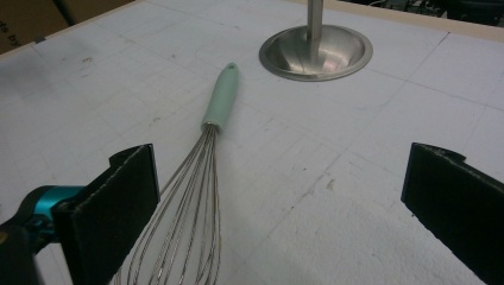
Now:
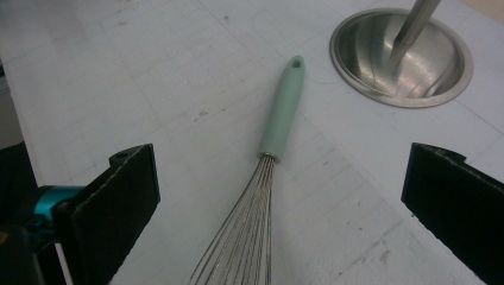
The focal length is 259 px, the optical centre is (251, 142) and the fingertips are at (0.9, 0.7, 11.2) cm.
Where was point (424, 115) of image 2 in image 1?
[343, 82]
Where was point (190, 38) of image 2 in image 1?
[143, 74]
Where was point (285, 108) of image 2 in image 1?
[223, 93]
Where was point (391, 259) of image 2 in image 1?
[336, 185]
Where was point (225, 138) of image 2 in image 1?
[176, 131]
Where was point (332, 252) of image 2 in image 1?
[282, 193]
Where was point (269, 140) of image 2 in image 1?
[210, 113]
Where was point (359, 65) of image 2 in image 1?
[288, 63]
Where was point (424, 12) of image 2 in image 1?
[316, 16]
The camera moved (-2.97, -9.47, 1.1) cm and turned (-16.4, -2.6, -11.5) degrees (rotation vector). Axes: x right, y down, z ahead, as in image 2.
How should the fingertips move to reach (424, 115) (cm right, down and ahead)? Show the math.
In image 1: (343, 82)
Lens distortion: small
With the camera's turn undone = (343, 82) rotated by (16.4, 2.6, 11.5) degrees = (387, 19)
Parallax in y = 19 - 115 = -96 px
Pixels from centre = 19 - 142 = -123 px
Depth = (focal length * move down - pixels from centre * move ahead) / parallax = (259 * (-9.47) - (-123) * 1.1) / (-96) = (-2452.73 - (-135.3)) / (-96) = -2317.43 / (-96) = 24.1 cm
Right of the camera = (x - centre x) * depth / focal length = (424 - 251) * 24.1 / 259 = 16.1 cm
Down from the camera = (y - centre y) * depth / focal length = (115 - 142) * 24.1 / 259 = -2.5 cm
From the fingertips = (right, down, depth) - fingertips = (16.1, -2.5, 24.1) - (0.9, 0.7, 11.2) = (15.2, -3.2, 12.9) cm
Between the fingers? no
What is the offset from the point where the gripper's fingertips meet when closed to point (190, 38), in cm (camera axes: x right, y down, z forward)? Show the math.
In image 1: (143, 74)
Lens distortion: small
With the camera's turn undone = (143, 74) rotated by (16.4, 2.6, 11.5) degrees = (168, -35)
Parallax in y = -35 - 38 = -73 px
Pixels from centre = -35 - 142 = -177 px
Depth = (focal length * move down - pixels from centre * move ahead) / parallax = (259 * (-9.47) - (-177) * 1.1) / (-73) = (-2452.73 - (-194.7)) / (-73) = -2258.03 / (-73) = 30.9 cm
Right of the camera = (x - centre x) * depth / focal length = (190 - 251) * 30.9 / 259 = -7.3 cm
Down from the camera = (y - centre y) * depth / focal length = (38 - 142) * 30.9 / 259 = -12.4 cm
From the fingertips = (right, down, depth) - fingertips = (-7.3, -12.4, 30.9) - (0.9, 0.7, 11.2) = (-8.2, -13.1, 19.7) cm
Between the fingers? no
